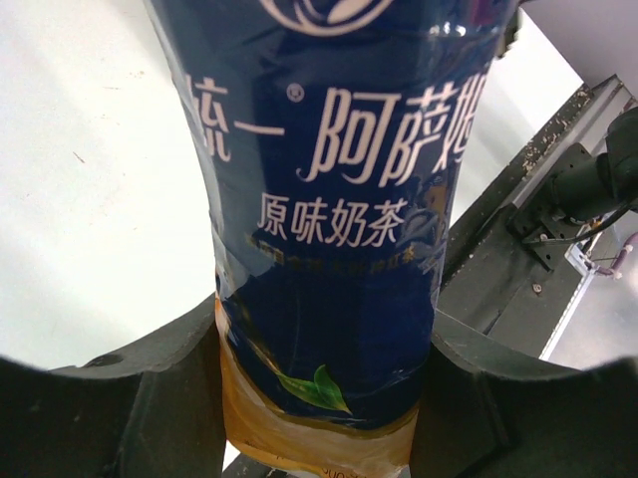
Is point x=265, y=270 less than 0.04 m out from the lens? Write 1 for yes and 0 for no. 0
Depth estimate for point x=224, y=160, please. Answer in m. 0.063
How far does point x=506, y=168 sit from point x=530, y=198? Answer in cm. 4.7
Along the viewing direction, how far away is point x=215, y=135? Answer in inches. 2.4
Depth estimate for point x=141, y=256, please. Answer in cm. 27.8
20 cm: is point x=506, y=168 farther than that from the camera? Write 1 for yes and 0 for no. 1
